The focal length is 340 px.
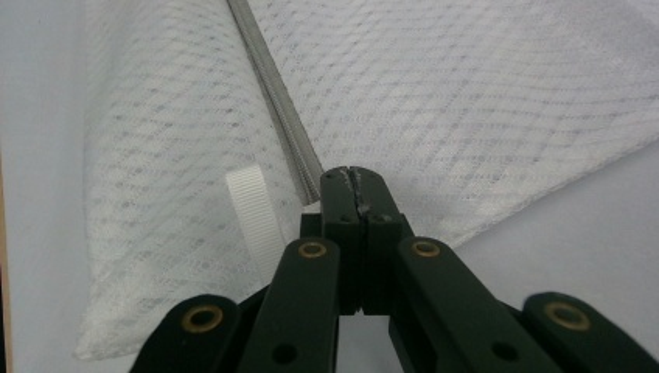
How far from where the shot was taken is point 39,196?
0.144m

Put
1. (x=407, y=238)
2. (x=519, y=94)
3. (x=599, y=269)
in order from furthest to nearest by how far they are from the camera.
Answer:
(x=519, y=94), (x=599, y=269), (x=407, y=238)

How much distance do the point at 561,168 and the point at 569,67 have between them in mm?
41

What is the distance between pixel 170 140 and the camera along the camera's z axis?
119 millimetres

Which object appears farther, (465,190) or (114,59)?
(114,59)

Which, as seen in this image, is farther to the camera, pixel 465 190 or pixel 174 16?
pixel 174 16

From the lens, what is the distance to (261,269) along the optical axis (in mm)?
89

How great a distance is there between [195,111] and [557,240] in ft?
0.420

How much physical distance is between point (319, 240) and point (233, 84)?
0.283 ft

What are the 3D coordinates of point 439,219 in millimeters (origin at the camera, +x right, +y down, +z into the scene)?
(34, 11, 106)

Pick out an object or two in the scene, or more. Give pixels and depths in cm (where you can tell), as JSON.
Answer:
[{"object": "zipper", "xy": [272, 86], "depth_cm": 13.4}, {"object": "mesh", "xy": [484, 94]}]

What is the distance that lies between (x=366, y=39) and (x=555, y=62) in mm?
72

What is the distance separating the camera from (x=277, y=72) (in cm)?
14.0

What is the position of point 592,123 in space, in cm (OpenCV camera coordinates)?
(8.7, -2.1, 11.0)

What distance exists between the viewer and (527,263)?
0.327 feet

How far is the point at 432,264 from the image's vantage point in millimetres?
66

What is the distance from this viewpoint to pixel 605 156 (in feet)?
0.347

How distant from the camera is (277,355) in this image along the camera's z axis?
0.157ft
